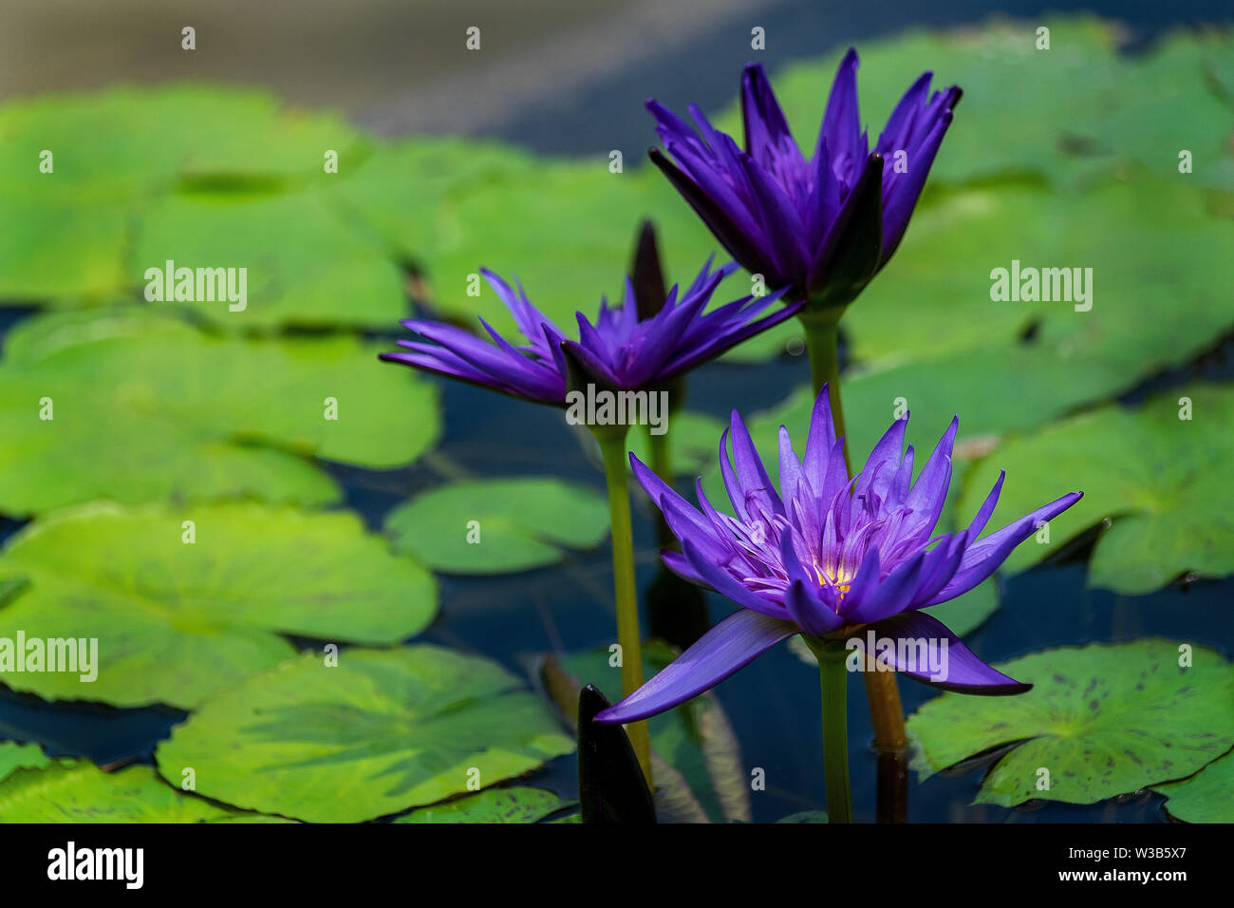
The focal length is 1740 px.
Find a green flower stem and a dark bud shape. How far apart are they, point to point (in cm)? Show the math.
Green flower stem: at (828, 373), depth ≈ 64.5 cm
Dark bud shape: at (608, 768), depth ≈ 58.5 cm
Difference in the image plane ≈ 15.8 cm
Depth difference = 64.5 − 58.5 = 6.0 cm
Straight-line distance = √(difference in the image plane² + depth difference²) = √(15.8² + 6.0²) = 16.9 cm
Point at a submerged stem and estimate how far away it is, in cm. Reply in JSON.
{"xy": [626, 587], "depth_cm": 64.2}
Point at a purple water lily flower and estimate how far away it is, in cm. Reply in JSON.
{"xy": [830, 558], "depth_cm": 56.3}
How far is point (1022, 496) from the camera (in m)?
0.81
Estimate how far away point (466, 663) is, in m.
0.76
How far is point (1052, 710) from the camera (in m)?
0.68
